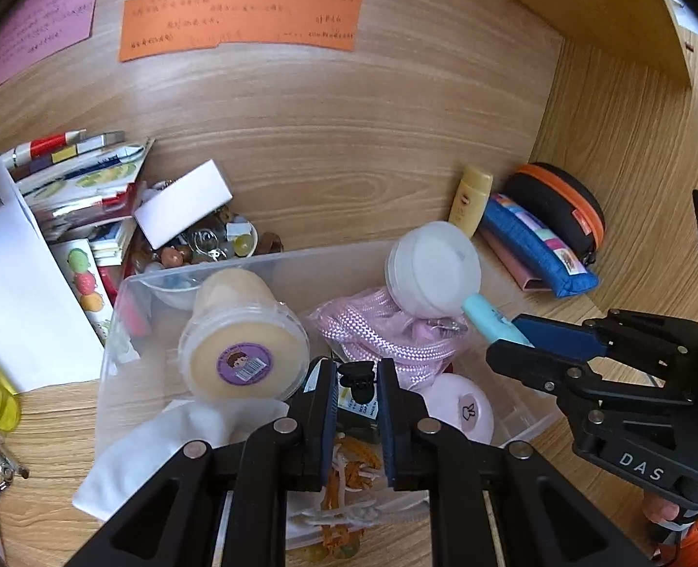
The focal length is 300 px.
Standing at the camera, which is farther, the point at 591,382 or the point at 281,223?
the point at 281,223

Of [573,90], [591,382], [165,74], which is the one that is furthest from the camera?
[573,90]

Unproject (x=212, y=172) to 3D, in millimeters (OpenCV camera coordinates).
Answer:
(-95, -77, 181)

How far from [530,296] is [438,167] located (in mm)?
194

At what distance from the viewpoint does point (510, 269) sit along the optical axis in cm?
33.8

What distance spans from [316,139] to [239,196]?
0.092m

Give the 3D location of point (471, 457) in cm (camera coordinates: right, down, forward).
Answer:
(3.0, 4.4, 6.1)

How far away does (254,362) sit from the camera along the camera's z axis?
14.0 cm

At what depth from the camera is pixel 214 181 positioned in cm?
18.5

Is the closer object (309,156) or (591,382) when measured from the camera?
(591,382)

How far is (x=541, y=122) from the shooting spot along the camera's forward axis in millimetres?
339

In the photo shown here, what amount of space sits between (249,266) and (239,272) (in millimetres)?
10

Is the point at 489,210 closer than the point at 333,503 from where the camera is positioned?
No

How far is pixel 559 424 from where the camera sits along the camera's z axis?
7.28 inches

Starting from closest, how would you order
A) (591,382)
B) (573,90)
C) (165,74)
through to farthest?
1. (591,382)
2. (165,74)
3. (573,90)

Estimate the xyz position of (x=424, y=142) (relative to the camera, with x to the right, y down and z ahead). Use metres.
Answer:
(0.086, -0.164, 0.311)

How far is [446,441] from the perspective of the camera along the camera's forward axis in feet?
0.224

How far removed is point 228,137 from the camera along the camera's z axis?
227mm

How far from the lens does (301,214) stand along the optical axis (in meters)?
0.309

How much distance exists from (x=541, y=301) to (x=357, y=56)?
0.337 meters

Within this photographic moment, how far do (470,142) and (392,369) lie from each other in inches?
13.37

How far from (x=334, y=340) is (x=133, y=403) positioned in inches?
6.25

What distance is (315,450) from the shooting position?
7.1 centimetres
